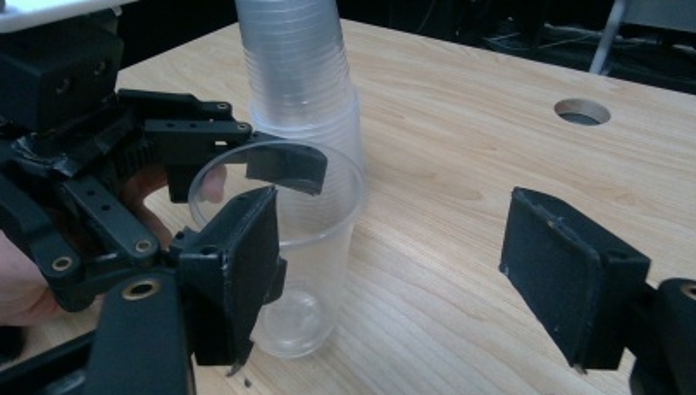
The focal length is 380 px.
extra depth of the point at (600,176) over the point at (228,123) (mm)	107
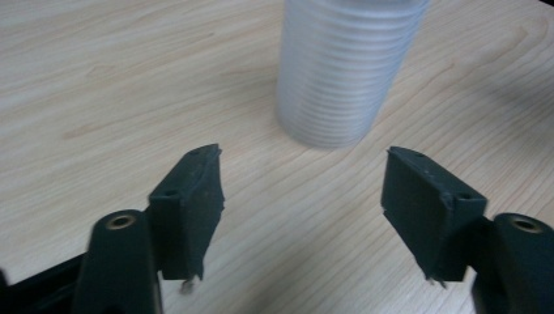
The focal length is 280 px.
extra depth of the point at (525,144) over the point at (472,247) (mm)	134
